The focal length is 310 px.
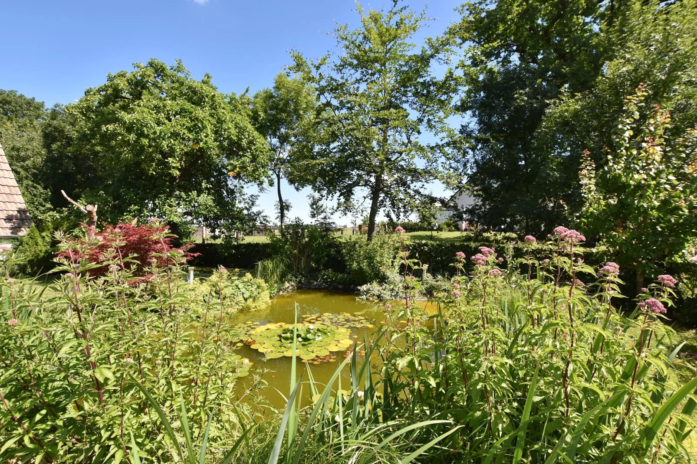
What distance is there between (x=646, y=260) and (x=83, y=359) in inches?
290

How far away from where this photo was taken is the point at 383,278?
926 cm

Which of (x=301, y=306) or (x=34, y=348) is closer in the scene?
(x=34, y=348)

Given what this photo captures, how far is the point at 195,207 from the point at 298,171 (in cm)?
404

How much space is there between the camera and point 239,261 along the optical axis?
12.7 metres

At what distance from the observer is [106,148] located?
405 inches

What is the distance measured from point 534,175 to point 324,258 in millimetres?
8446

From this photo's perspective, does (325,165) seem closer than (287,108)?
Yes

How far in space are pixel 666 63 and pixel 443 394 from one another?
8.96 meters

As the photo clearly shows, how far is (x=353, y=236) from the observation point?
13.0 metres

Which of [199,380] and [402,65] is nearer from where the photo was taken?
[199,380]

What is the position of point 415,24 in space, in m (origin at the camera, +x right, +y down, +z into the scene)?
(2.42, -7.48, 11.05)

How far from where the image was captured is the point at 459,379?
1663mm

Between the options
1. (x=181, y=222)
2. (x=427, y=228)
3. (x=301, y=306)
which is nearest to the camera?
(x=301, y=306)

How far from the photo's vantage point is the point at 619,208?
4.75 metres

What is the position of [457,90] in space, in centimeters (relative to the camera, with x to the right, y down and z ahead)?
(414, -537, 1162)

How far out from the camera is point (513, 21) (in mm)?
13602

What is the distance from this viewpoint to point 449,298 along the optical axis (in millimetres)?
2148

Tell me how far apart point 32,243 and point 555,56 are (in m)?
18.8

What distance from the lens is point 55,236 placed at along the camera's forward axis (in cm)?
154

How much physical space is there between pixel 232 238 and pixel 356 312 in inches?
268

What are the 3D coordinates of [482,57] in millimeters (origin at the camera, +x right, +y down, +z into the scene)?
(6217, -8085, 14180)

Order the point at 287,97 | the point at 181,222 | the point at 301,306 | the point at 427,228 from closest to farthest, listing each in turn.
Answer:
the point at 301,306, the point at 181,222, the point at 427,228, the point at 287,97
